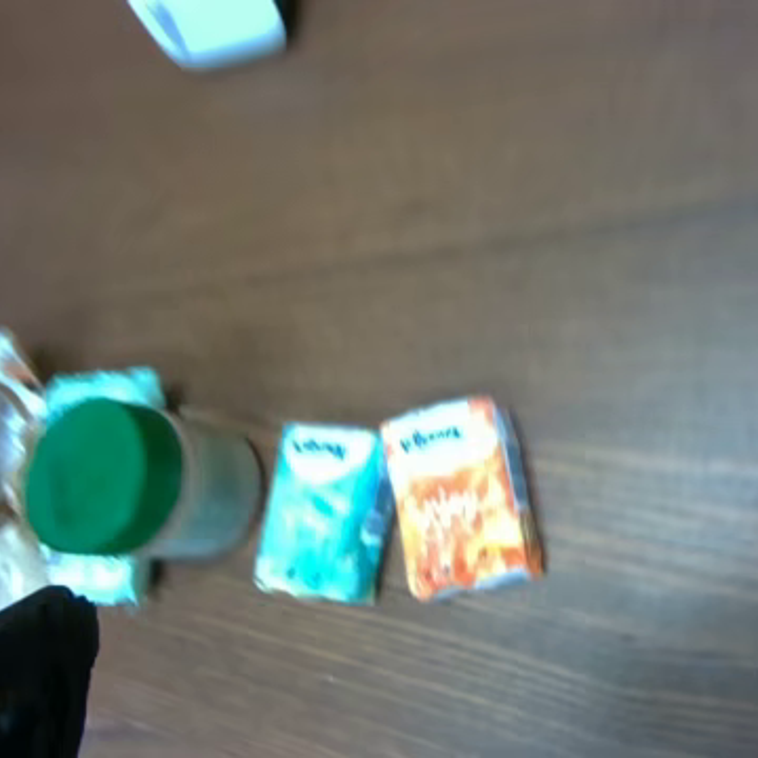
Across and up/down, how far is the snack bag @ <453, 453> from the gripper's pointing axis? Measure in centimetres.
Right by 0.3 cm, then down by 7.6 cm
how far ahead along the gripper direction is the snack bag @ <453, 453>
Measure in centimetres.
Around 17.3 cm
